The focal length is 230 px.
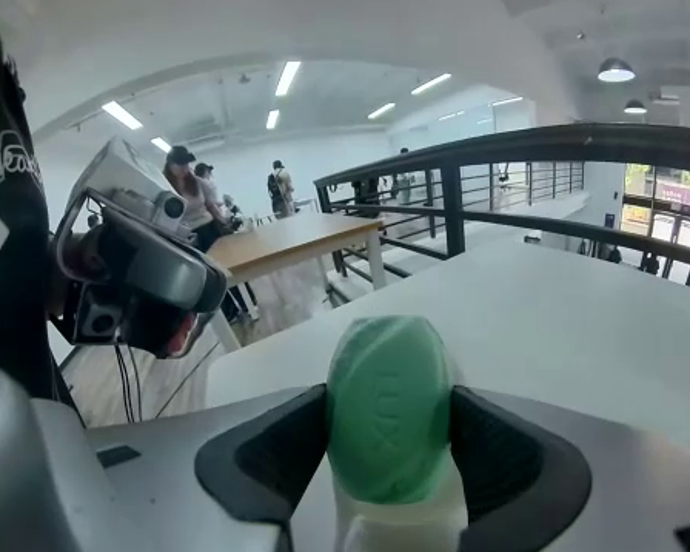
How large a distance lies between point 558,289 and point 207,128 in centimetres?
757.1

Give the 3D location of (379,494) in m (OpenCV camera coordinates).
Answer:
(0.010, 0.088, 0.073)

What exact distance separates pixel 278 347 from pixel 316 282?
7.971ft

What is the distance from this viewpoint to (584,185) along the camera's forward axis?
4231mm

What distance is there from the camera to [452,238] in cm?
82.7

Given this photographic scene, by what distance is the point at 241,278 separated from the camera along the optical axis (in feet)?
2.872

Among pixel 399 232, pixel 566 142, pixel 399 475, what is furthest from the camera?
pixel 399 232

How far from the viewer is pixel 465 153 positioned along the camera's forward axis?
0.599 meters

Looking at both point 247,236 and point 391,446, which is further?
point 247,236

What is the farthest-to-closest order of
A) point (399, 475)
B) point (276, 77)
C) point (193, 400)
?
point (276, 77)
point (193, 400)
point (399, 475)

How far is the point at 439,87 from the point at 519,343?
6.446 m

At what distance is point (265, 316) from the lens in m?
2.285

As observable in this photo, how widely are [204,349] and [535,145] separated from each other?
2.507 metres

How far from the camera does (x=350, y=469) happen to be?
79 mm

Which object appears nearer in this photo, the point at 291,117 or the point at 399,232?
the point at 399,232

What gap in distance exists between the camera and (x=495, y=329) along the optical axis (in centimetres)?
22.5

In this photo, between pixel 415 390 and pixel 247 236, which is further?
pixel 247 236

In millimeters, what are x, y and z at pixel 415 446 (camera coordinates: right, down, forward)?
(25, 66, 75)

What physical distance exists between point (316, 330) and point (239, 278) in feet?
2.180

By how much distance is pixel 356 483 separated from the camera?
77 mm

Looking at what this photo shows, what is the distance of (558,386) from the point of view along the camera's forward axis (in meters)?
0.136

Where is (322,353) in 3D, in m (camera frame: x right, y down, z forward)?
(-0.028, 0.091, 0.269)

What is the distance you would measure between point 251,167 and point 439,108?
4.996 meters
